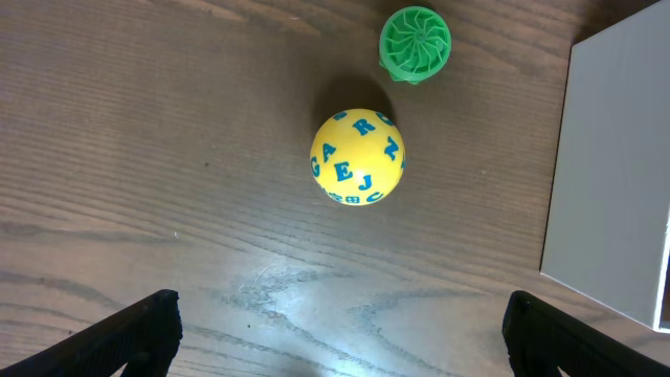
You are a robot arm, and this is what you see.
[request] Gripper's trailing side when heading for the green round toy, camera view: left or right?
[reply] left
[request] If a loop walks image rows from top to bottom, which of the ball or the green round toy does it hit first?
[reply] the green round toy
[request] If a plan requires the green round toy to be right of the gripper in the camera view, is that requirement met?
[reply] yes
